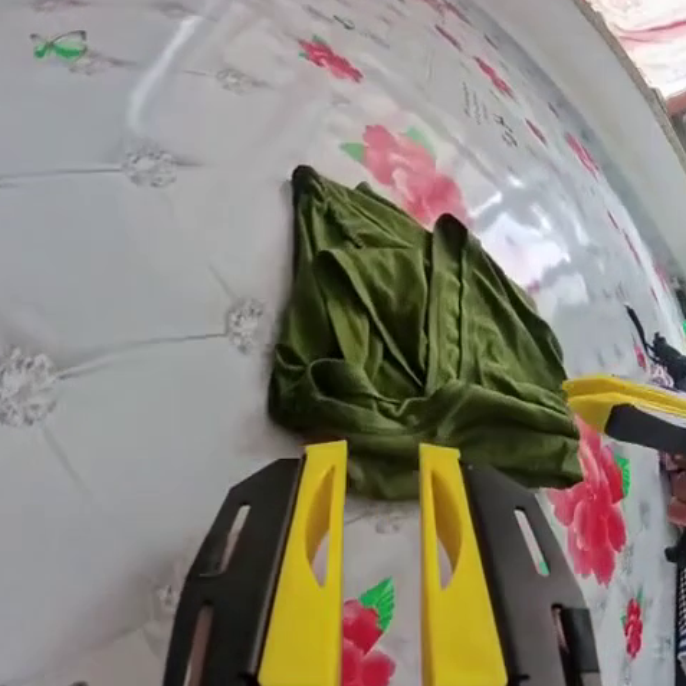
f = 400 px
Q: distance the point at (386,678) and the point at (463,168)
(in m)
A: 0.552 m
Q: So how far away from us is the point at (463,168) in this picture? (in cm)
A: 50.6 cm
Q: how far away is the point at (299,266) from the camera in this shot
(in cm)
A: 25.5 cm
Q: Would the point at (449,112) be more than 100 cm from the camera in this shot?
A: no
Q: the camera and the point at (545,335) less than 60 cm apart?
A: yes
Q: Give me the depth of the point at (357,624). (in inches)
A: 7.2 in
